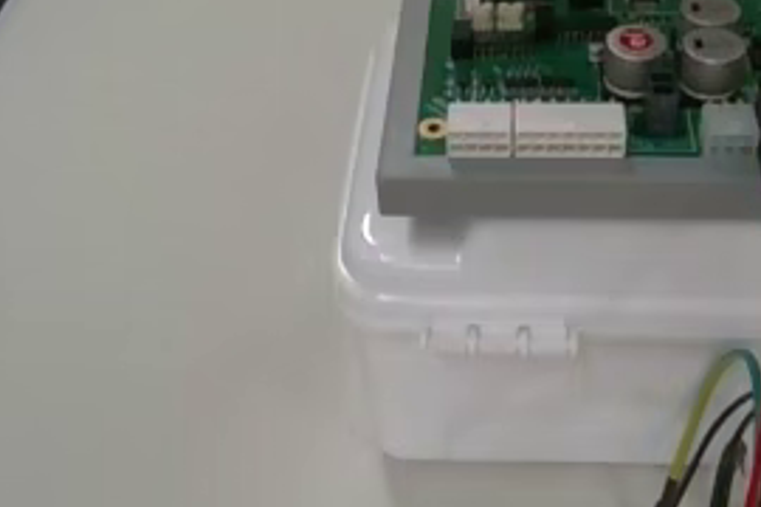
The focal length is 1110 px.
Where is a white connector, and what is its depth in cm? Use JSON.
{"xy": [536, 128], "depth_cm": 30.8}
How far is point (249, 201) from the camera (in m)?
0.524
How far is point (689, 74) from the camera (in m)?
0.325
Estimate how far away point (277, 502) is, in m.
0.404
